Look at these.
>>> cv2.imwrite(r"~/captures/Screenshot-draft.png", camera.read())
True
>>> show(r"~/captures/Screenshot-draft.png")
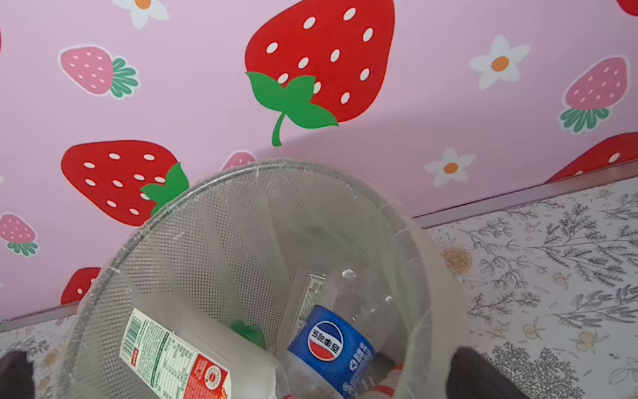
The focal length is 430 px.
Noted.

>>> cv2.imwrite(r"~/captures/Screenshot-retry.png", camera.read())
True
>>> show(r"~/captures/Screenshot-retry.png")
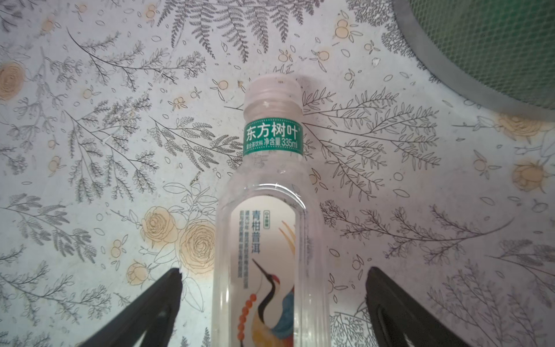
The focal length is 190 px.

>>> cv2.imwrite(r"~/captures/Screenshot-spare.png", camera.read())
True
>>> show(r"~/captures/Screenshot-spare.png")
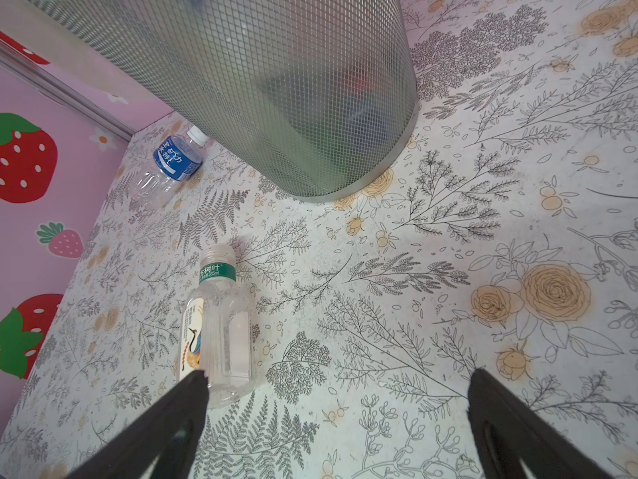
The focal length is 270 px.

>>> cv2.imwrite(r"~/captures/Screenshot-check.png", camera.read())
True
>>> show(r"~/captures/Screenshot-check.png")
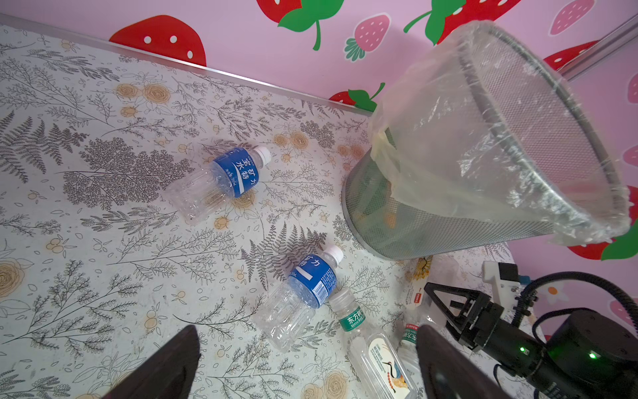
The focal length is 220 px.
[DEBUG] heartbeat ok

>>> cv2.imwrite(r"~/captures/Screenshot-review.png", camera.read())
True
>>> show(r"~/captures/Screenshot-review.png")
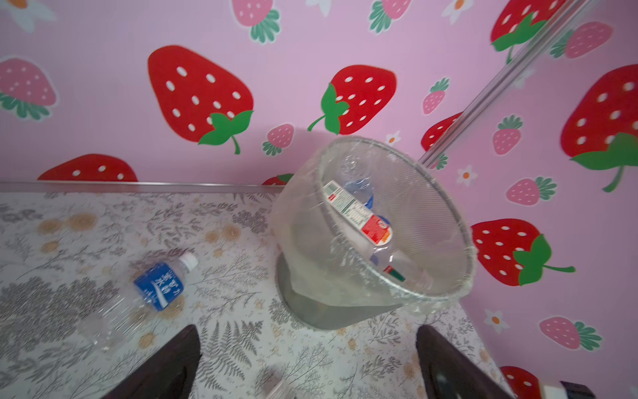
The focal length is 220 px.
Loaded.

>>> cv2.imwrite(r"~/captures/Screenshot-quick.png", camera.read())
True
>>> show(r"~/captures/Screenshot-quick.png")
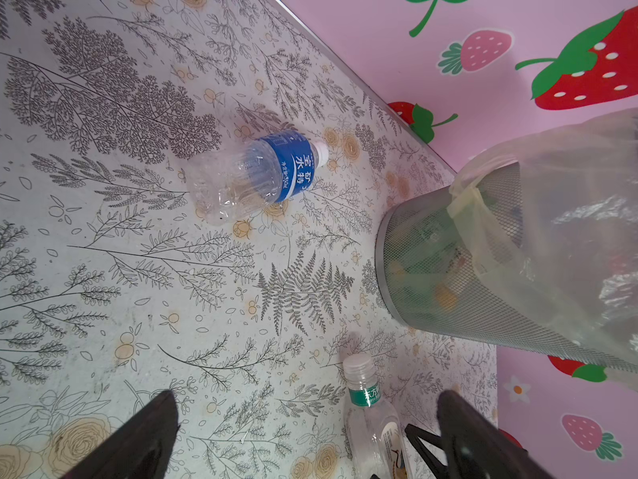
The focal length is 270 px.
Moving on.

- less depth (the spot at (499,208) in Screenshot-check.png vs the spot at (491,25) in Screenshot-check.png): The spot at (499,208) in Screenshot-check.png.
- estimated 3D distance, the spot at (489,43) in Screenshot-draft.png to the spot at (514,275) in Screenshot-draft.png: 10.0 in.
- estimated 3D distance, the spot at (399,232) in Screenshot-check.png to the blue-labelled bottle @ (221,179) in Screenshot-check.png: 10.8 in.
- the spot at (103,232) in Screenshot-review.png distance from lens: 16.3 in.
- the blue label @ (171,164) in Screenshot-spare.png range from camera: 18.9 in.
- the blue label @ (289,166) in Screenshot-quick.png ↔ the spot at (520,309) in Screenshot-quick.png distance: 10.3 in.
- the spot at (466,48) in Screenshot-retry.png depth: 4.7 in.
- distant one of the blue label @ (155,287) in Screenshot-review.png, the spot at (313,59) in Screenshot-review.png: The spot at (313,59) in Screenshot-review.png.
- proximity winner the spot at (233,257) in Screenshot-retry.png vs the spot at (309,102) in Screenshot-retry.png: The spot at (233,257) in Screenshot-retry.png.
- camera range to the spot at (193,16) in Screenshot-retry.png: 7.2 in.
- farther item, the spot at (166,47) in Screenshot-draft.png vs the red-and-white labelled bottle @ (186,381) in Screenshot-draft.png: The spot at (166,47) in Screenshot-draft.png.
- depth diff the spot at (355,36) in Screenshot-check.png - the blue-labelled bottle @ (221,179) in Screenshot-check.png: 5.3 in.
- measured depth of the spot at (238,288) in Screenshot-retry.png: 3.4 in.
